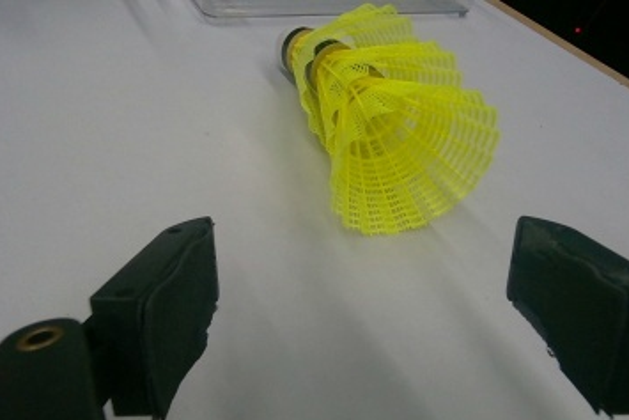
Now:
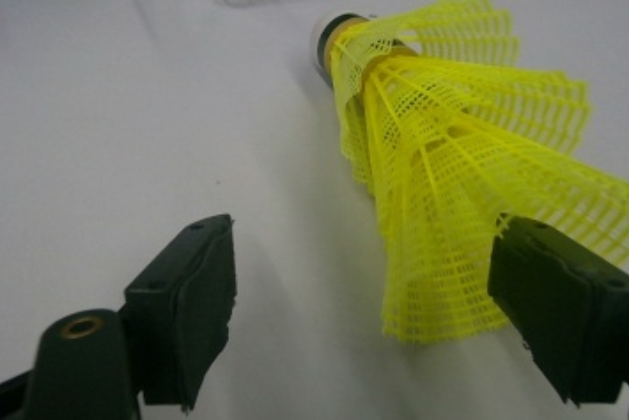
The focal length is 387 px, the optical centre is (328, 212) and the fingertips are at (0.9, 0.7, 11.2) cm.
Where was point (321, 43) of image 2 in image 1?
[284, 49]
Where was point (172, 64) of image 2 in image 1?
[166, 60]
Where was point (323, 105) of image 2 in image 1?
[288, 97]
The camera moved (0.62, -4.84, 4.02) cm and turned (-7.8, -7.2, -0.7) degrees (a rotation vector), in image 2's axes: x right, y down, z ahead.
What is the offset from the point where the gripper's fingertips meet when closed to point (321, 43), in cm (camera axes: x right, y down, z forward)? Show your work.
Match in image 1: (284, 49)
Lens distortion: small
Corrected for the turn = (284, 49) rotated by (7.8, 7.2, 0.7) degrees = (334, -16)
Shift in y = -16 − 43 = -59 px
Pixels from centre = -16 − 212 = -228 px
Depth = (focal length × move down − pixels from centre × move ahead) / shift = (387 × (-4.84) − (-228) × 4.02) / (-59) = (-1873.08 − (-916.56)) / (-59) = -956.52 / (-59) = 16.2 cm
Right of the camera = (x − centre x) × depth / focal length = (321 − 328) × 16.2 / 387 = -0.3 cm
Down from the camera = (y − centre y) × depth / focal length = (43 − 212) × 16.2 / 387 = -7.1 cm
Offset = (right, down, depth) − fingertips = (-0.3, -7.1, 16.2) − (0.9, 0.7, 11.2) = (-1.2, -7.8, 5.0) cm
If I closed now, would that point be between the fingertips? no
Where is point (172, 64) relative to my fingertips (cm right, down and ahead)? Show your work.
Match in image 1: (166, 60)
Lens distortion: small
Corrected for the turn = (166, 60) rotated by (7.8, 7.2, 0.7) degrees = (214, 2)
Shift in y = 2 − 64 = -62 px
Pixels from centre = 2 − 212 = -210 px
Depth = (focal length × move down − pixels from centre × move ahead) / shift = (387 × (-4.84) − (-210) × 4.02) / (-62) = (-1873.08 − (-844.2)) / (-62) = -1028.88 / (-62) = 16.6 cm
Right of the camera = (x − centre x) × depth / focal length = (172 − 328) × 16.6 / 387 = -6.7 cm
Down from the camera = (y − centre y) × depth / focal length = (64 − 212) × 16.6 / 387 = -6.3 cm
Offset = (right, down, depth) − fingertips = (-6.7, -6.3, 16.6) − (0.9, 0.7, 11.2) = (-7.6, -7.0, 5.4) cm
If I closed now, would that point be between the fingertips? no
